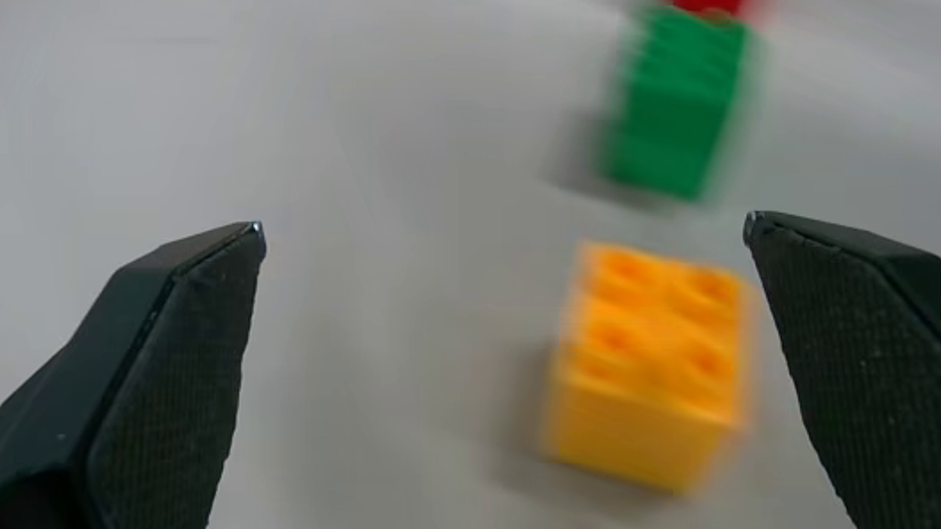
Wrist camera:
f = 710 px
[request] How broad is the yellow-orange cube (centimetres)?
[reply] 3.2 cm.
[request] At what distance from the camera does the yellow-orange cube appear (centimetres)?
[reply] 12.1 cm.
